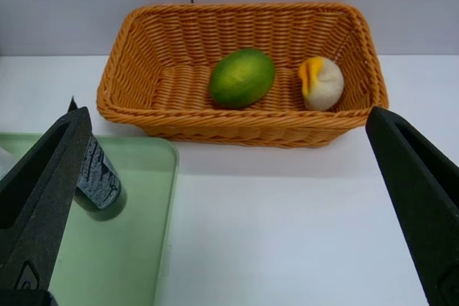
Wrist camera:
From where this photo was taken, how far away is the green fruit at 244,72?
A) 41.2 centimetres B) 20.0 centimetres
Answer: A
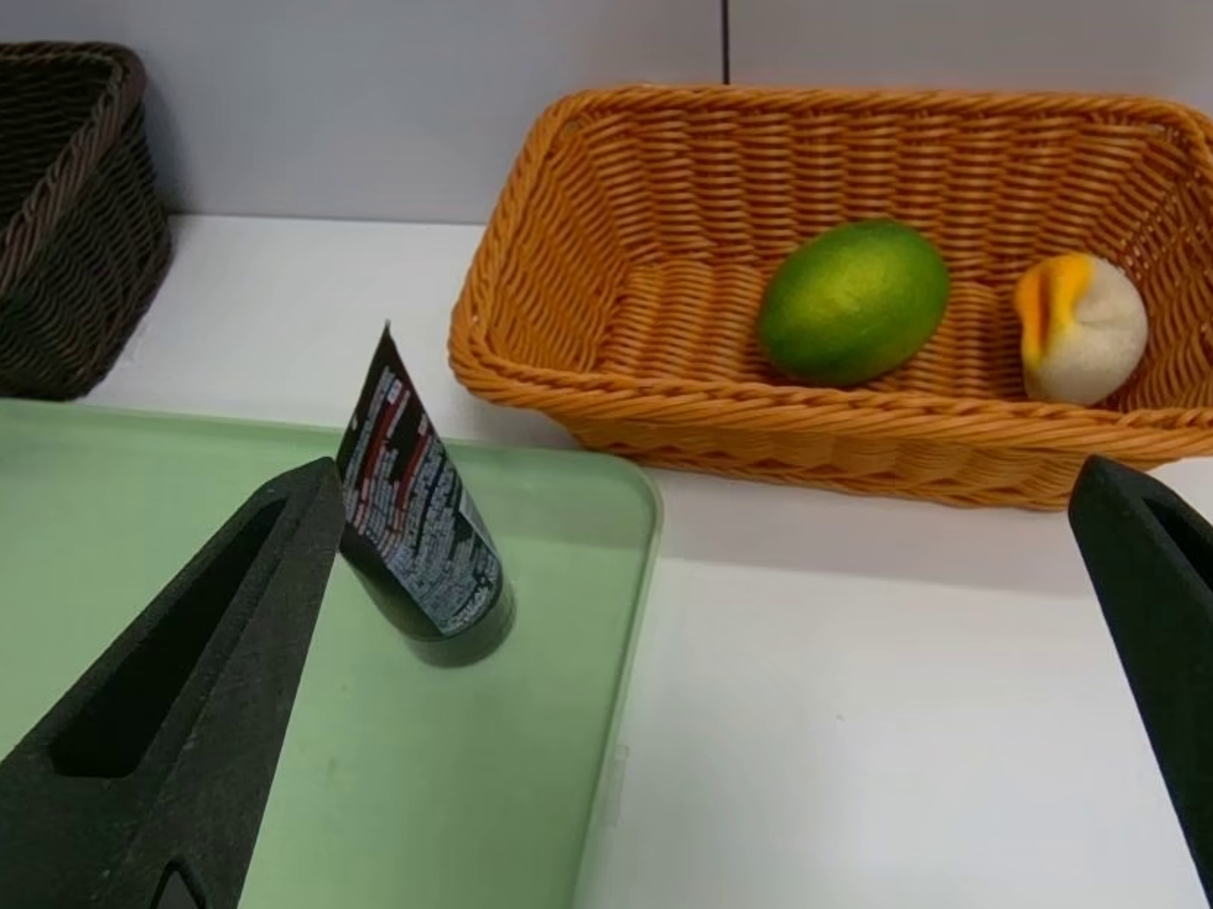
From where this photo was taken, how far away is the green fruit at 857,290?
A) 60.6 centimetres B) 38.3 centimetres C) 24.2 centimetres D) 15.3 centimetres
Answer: B
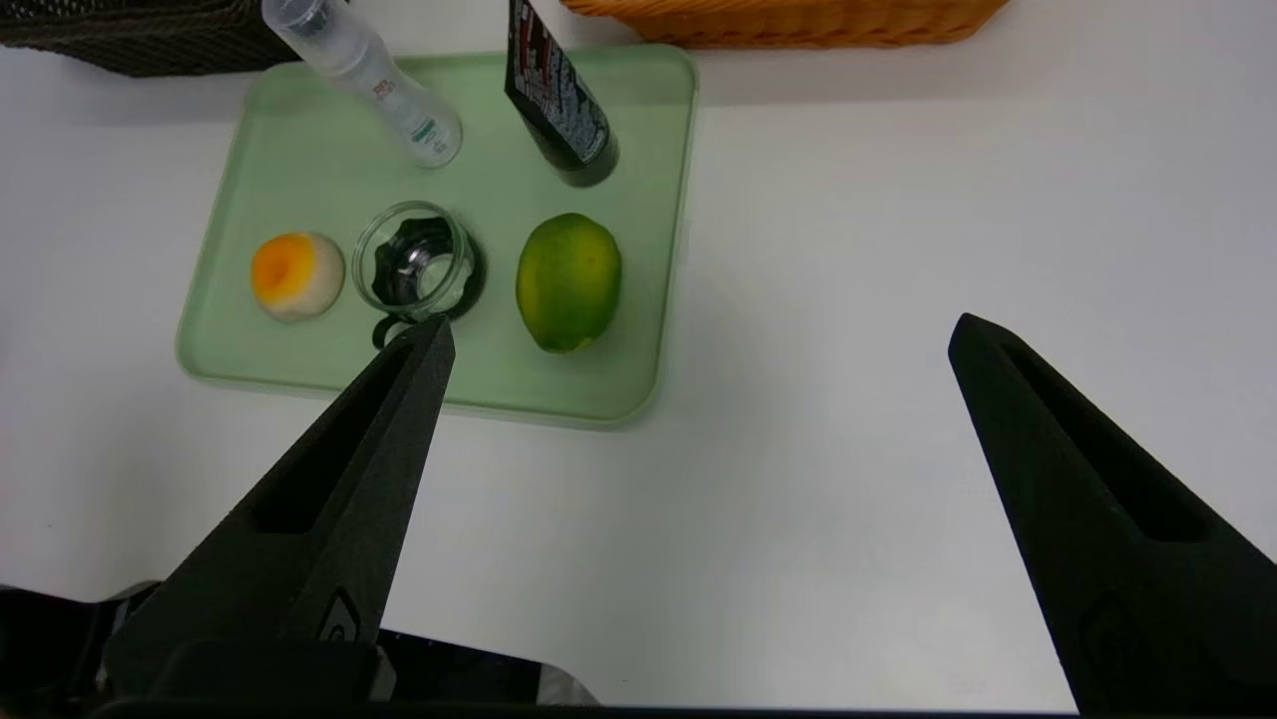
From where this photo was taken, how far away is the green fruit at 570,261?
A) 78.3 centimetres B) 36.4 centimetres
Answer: B
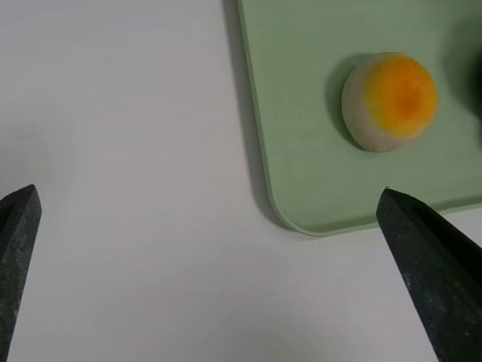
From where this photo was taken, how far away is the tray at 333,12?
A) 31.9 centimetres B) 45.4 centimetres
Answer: A
